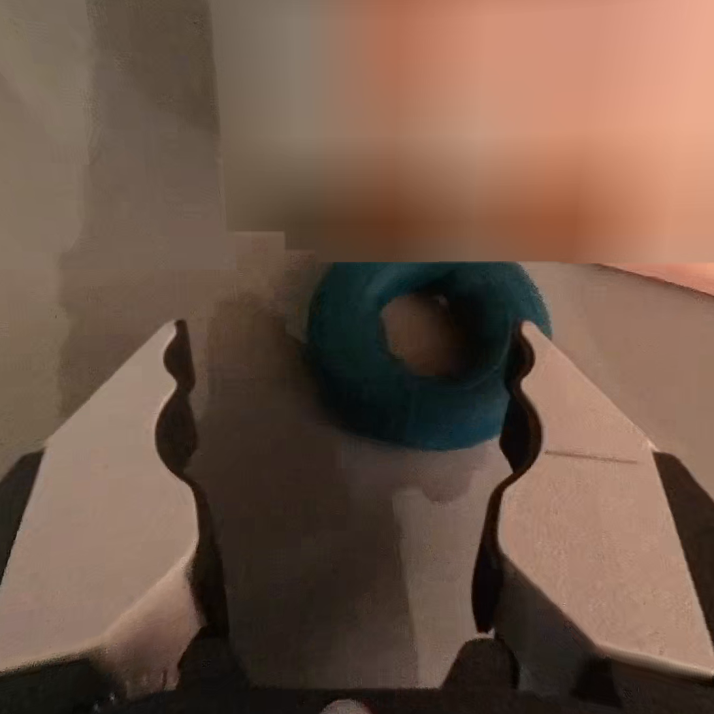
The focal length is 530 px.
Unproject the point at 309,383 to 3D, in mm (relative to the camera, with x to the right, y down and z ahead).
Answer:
(-15, 9, 169)

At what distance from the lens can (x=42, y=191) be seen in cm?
19.2

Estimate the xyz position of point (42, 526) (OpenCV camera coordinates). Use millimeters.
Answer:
(-46, 25, 75)

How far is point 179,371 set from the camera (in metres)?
0.119

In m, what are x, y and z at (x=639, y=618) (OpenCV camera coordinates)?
(0.034, 0.032, 0.063)

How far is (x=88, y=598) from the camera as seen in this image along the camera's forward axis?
0.065 m

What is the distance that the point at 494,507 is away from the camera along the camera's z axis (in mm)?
81

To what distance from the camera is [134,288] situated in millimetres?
179

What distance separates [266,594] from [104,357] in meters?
0.090

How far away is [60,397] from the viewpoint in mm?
164

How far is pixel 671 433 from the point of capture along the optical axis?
6.63 inches

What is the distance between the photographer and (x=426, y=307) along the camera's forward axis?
0.595 feet

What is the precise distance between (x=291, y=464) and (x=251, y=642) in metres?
0.049

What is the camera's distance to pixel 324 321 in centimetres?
15.9
